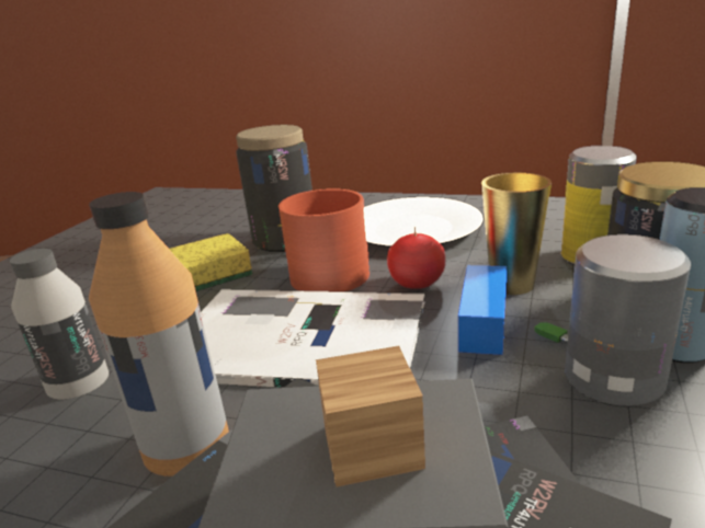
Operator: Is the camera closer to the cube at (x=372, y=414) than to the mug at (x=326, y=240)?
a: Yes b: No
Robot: a
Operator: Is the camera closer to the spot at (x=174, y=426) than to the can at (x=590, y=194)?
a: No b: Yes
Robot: b
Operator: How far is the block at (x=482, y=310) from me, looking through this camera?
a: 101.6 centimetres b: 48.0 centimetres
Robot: b
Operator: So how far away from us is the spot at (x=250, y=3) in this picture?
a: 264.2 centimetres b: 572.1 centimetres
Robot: a
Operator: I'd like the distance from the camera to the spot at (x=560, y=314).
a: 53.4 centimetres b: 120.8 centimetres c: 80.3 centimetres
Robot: a
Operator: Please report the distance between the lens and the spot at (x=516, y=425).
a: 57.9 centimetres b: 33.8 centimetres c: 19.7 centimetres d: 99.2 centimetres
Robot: b
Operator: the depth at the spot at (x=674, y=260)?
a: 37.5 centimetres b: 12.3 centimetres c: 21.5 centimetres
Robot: a
